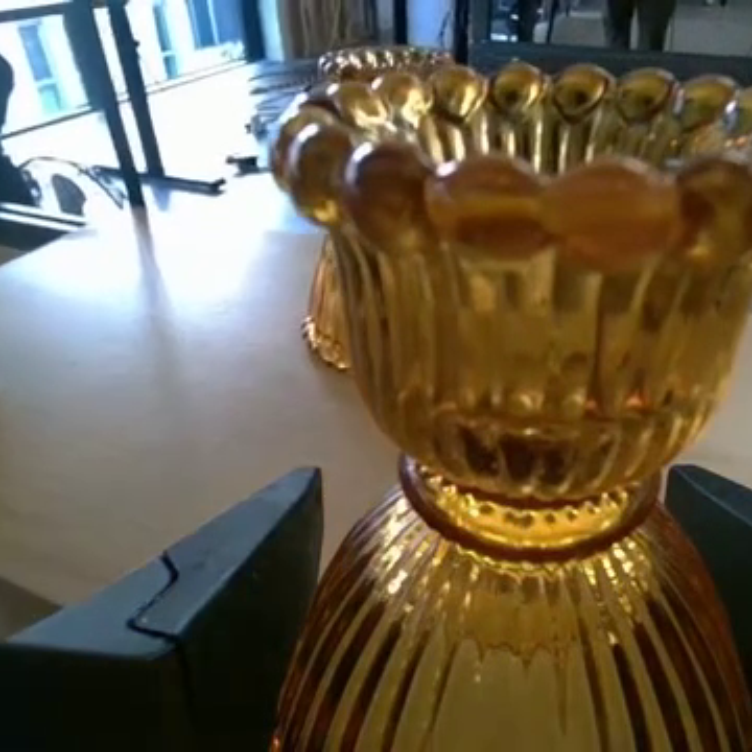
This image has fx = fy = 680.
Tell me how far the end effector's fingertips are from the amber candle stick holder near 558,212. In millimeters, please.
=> 64mm.
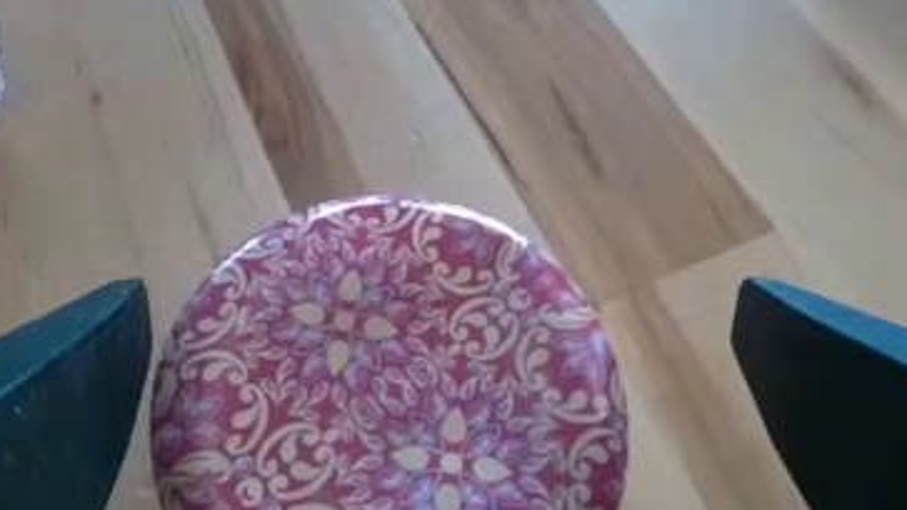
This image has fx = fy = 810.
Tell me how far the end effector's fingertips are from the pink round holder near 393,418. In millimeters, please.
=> 17mm.
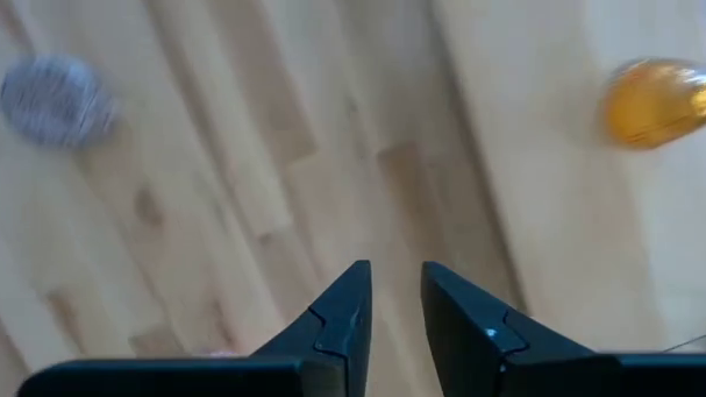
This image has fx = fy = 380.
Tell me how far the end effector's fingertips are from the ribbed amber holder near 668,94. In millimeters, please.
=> 266mm.
